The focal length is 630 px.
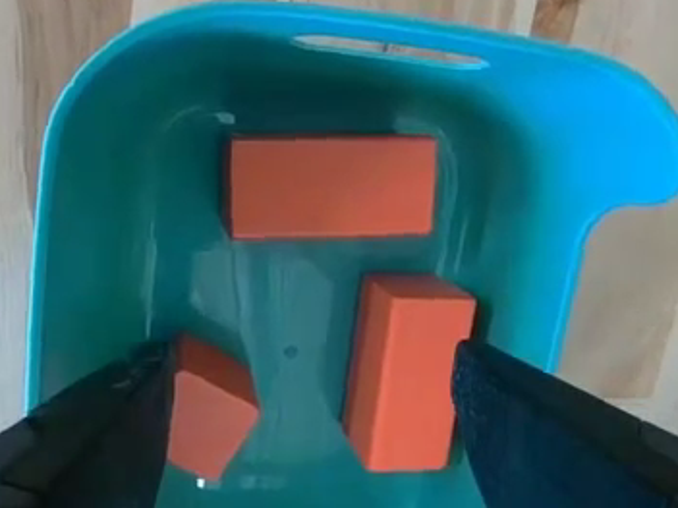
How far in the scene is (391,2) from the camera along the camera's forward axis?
0.21 meters

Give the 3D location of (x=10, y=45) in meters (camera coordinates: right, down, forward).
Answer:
(-0.099, -0.063, 0.178)

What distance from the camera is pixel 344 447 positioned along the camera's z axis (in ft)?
0.79

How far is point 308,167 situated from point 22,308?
4.22 inches

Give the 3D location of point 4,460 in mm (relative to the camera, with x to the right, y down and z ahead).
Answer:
(-34, 21, 60)

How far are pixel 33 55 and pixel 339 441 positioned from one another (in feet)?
0.56

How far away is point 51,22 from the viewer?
18.0 centimetres

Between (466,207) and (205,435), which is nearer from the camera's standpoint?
(205,435)

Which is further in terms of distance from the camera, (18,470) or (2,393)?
(2,393)

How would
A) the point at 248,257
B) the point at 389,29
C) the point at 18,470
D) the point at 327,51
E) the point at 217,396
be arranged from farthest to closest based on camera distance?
the point at 248,257, the point at 217,396, the point at 327,51, the point at 389,29, the point at 18,470

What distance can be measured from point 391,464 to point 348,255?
0.236ft

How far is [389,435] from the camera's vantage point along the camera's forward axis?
209mm

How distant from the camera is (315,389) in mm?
231

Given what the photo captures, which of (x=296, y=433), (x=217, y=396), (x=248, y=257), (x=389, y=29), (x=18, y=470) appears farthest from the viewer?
(x=296, y=433)

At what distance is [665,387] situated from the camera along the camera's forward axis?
27.7 cm

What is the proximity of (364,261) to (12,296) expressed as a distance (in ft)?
0.39

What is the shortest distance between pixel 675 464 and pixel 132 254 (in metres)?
0.16

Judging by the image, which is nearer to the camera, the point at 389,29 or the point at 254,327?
the point at 389,29

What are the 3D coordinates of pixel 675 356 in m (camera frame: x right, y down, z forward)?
(0.138, 0.043, 0.274)

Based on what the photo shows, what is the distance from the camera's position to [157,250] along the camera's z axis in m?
0.20

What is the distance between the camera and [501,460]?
9.2 cm

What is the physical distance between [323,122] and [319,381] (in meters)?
0.09

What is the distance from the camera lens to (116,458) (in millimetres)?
73
